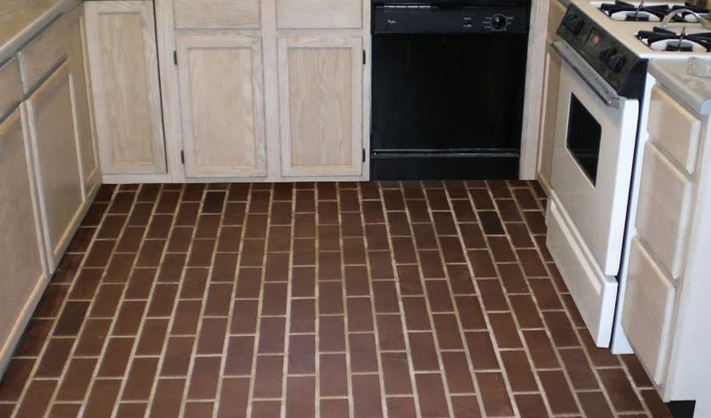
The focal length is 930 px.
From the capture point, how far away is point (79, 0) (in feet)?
12.4

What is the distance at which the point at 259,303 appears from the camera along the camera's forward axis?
3.22 m

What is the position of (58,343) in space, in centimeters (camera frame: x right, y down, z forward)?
(-94, 43, 298)

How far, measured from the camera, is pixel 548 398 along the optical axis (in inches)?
107

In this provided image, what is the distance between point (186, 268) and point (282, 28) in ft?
3.71

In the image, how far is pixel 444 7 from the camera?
3.89 m

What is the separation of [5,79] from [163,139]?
1.33 m

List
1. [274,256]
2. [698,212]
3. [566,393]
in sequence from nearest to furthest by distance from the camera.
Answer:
[698,212] → [566,393] → [274,256]

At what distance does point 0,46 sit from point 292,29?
1430 mm

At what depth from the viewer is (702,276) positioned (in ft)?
7.88

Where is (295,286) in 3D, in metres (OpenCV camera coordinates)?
(-0.21, 0.28, 3.33)

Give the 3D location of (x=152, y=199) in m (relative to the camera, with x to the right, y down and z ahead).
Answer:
(-0.87, -0.04, 4.03)

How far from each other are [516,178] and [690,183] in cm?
187

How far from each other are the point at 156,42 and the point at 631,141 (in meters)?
2.12

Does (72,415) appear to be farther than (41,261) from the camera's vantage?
No

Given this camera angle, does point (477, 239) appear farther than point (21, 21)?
Yes

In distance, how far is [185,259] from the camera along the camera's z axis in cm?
352

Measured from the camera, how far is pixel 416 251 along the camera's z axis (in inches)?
140

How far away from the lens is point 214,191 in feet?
13.5

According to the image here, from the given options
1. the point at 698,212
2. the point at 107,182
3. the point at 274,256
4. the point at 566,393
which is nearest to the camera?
the point at 698,212

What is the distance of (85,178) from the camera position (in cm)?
386

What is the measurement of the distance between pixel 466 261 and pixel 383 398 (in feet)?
3.05

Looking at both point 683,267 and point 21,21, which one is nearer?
point 683,267
